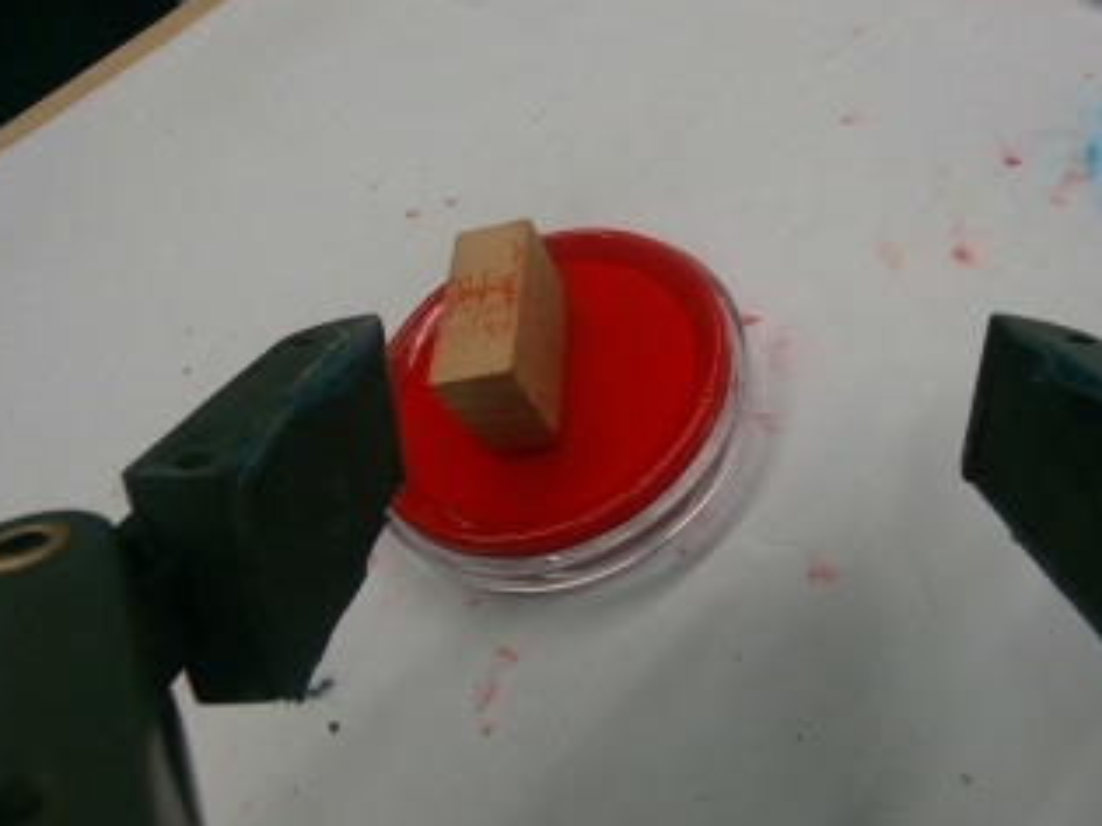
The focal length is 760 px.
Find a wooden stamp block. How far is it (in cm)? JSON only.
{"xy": [502, 334], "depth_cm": 12.5}
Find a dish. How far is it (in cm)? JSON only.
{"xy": [638, 362], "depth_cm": 14.6}
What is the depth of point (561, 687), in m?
0.128
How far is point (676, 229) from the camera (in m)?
0.183
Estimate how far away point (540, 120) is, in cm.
22.5
